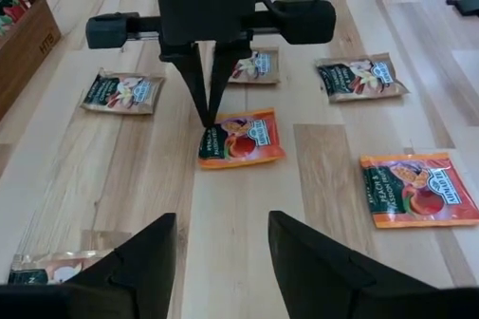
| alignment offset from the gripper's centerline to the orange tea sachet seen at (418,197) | Right 6.2 inches; down 1.6 inches |
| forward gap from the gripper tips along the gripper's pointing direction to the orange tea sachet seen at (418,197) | 4.5 inches |
